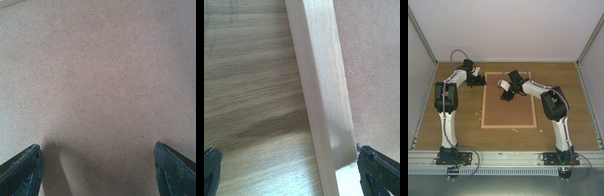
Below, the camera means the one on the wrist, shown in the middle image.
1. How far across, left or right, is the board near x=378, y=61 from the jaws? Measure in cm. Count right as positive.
+6.8
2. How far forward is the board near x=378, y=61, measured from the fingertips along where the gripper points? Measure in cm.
5.1
